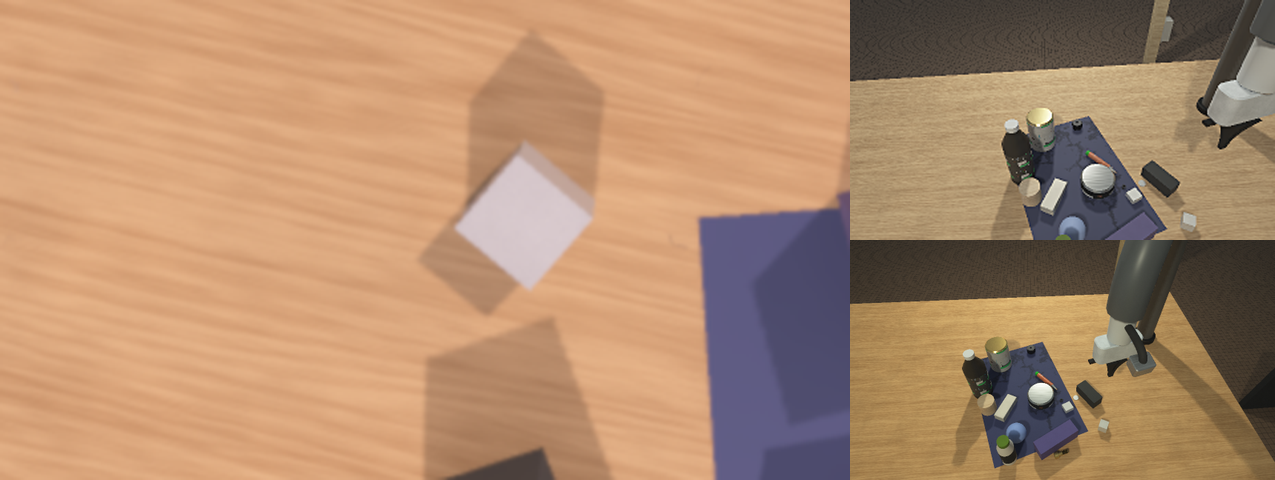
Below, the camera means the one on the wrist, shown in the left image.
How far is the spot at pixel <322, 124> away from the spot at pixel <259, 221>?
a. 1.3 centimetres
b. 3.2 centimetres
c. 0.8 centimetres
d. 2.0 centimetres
b

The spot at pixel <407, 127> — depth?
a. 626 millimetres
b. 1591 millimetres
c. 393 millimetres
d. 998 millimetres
c

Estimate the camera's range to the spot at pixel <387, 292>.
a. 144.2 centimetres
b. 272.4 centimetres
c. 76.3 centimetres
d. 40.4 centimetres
d

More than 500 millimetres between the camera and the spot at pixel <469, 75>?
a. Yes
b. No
b

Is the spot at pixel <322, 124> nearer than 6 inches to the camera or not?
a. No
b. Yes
a

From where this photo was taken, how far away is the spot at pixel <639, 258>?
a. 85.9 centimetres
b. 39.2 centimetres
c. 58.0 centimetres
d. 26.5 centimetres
b

